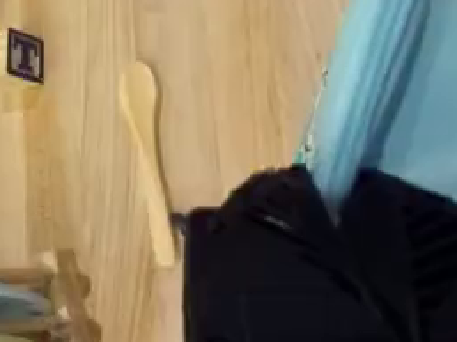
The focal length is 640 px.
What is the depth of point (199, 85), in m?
0.333
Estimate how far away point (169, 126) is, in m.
0.340
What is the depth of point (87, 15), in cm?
38.6
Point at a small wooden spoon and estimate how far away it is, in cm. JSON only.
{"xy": [137, 82], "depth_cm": 35.0}
